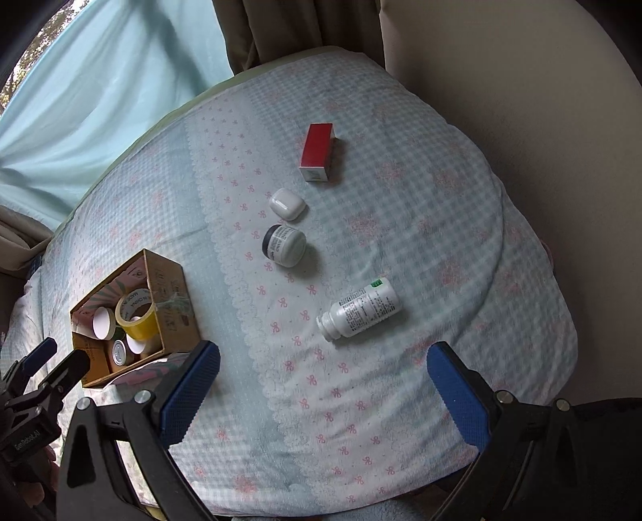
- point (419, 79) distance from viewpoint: 53 cm
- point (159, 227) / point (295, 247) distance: 33 cm
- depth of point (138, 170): 50 cm
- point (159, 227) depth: 43 cm
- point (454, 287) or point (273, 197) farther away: point (273, 197)
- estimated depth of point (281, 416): 32 cm
